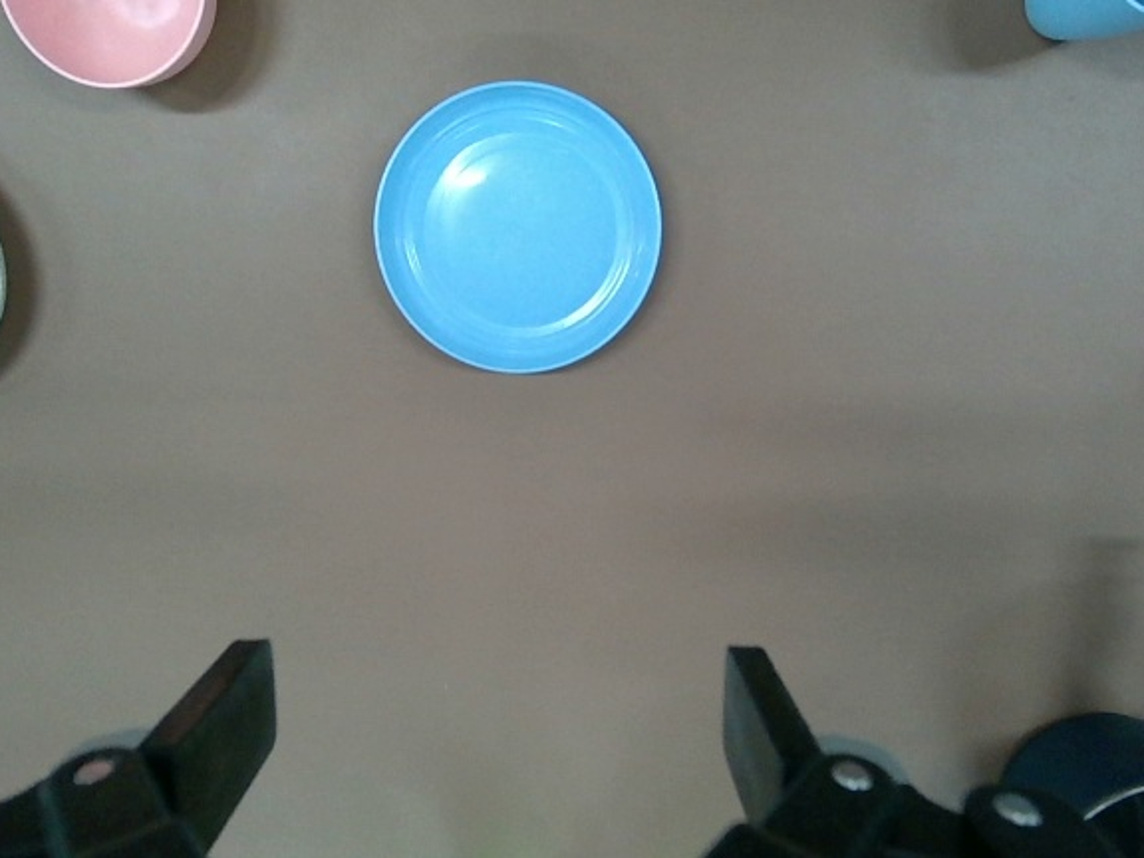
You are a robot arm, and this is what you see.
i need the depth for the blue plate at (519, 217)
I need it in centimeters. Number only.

54.7

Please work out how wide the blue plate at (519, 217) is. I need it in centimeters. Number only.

19.9

